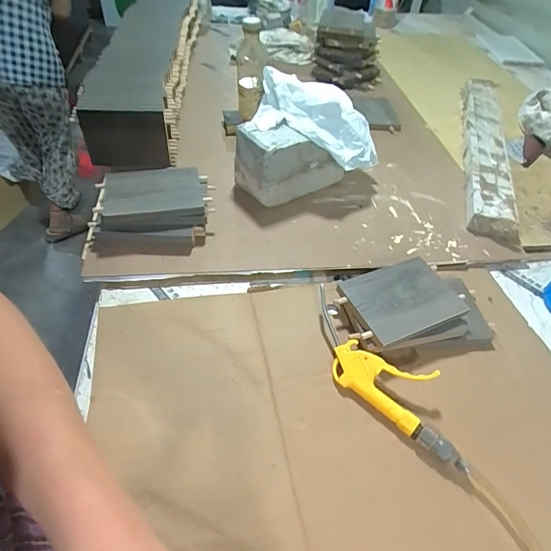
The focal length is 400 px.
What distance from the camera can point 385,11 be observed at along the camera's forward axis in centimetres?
149.0

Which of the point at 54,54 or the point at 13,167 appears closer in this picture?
the point at 54,54

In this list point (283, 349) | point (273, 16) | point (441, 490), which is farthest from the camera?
point (273, 16)

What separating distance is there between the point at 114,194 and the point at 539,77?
4.973 feet

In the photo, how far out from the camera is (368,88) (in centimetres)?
112.2

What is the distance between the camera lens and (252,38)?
2.820ft

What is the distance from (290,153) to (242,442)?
0.466 metres

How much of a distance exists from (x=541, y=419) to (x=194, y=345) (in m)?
0.469

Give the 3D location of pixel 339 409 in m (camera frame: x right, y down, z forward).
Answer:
(0.081, 0.170, 0.513)

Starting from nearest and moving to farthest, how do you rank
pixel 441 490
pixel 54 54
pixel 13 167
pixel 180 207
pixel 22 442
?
pixel 22 442, pixel 441 490, pixel 180 207, pixel 54 54, pixel 13 167

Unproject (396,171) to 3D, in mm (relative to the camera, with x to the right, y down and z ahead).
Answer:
(271, -232, 907)

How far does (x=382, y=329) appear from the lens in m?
0.547

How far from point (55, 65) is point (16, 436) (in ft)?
5.626

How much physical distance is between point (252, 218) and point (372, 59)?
0.737 metres

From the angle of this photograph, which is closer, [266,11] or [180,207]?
[180,207]

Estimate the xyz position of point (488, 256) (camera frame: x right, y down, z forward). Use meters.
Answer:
(0.376, -0.034, 0.712)

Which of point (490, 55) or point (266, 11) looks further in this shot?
point (490, 55)

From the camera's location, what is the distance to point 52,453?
241 mm

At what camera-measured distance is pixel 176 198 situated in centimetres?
66.0

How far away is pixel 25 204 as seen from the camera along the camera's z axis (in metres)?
2.036

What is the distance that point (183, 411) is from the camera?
1.646 feet

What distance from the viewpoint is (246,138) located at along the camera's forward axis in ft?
2.305

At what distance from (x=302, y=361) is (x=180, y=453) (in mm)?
194
